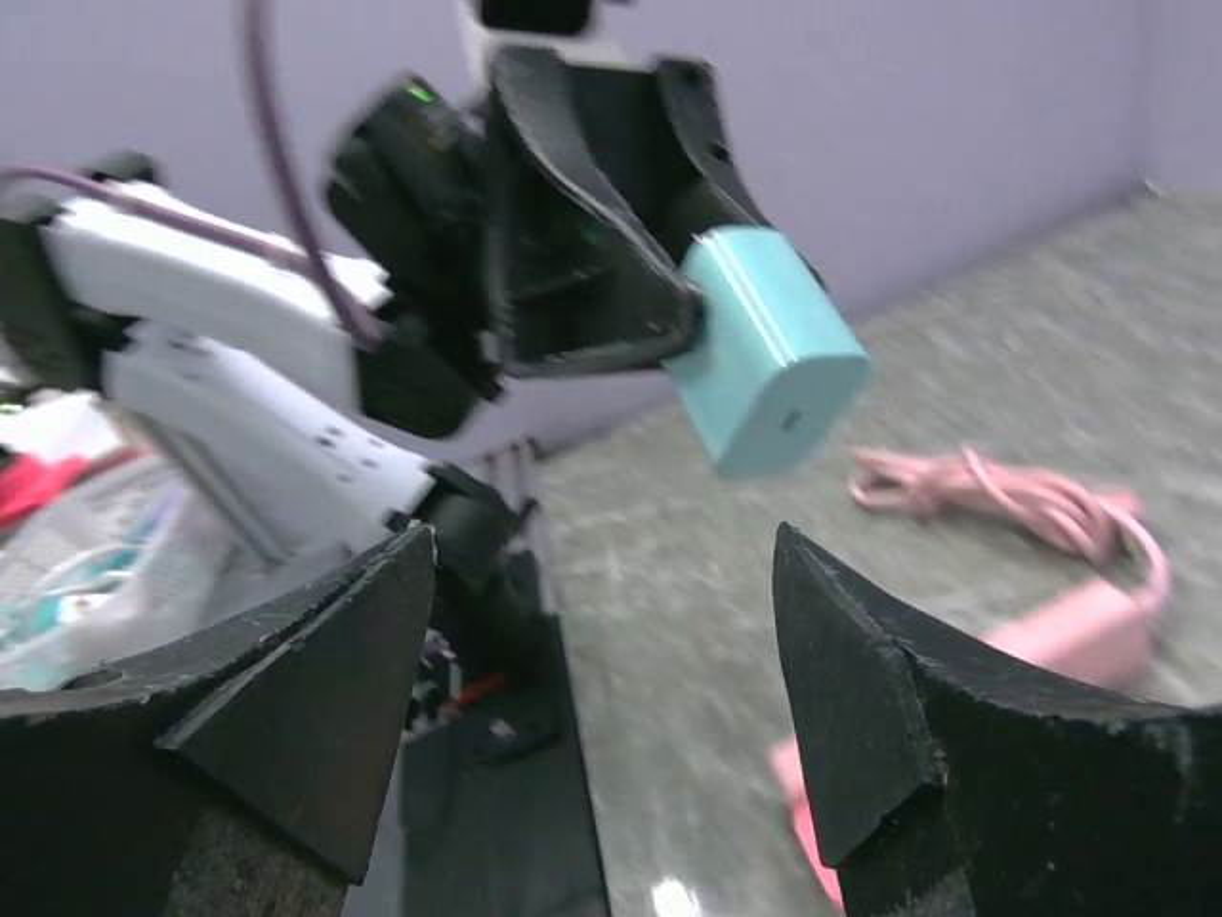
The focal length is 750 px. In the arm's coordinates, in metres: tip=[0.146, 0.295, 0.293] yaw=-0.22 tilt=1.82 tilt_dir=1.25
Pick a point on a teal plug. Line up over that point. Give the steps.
Teal plug: pixel (774, 371)
Spot straight below the gripper: below the picture
Gap right in the picture ≈ 0.043 m
Gap up in the picture ≈ 0.023 m
Picture right, in the arm's axes = (cos(yaw), sin(yaw)) = (cos(-0.22), sin(-0.22)) = (0.976, -0.218)
Picture up, in the arm's axes = (-sin(yaw), cos(yaw)) = (0.218, 0.976)
Move = gap right × picture right + gap up × picture up = 0.043 × (0.976, -0.218) + 0.023 × (0.218, 0.976) = (0.047, 0.013) m
Goal = tip + move = (0.146, 0.295) + (0.047, 0.013) = (0.193, 0.308) m
Length of the move = √(0.047² + 0.013²) = 0.049 m
Lined up already (within 0.02 m)? 0.049 ≥ 0.02, so no
